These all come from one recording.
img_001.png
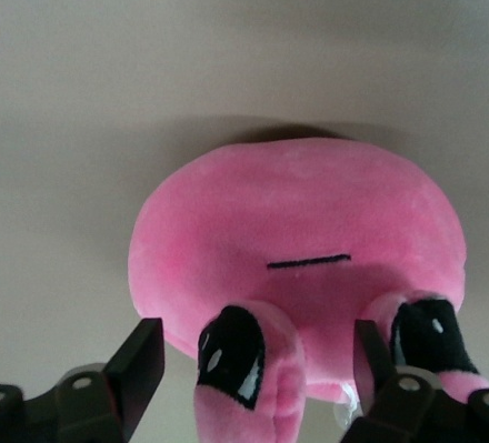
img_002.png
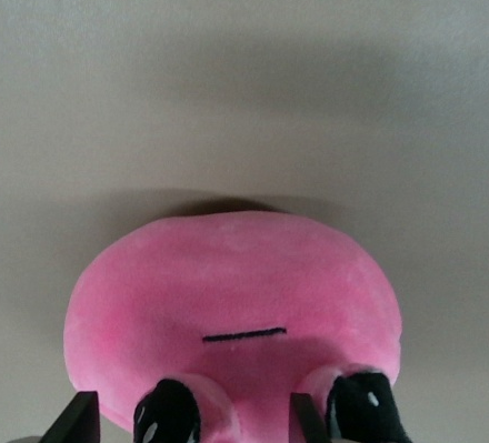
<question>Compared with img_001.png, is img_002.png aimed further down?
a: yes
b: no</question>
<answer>b</answer>
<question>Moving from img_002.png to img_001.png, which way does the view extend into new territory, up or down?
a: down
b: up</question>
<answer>a</answer>
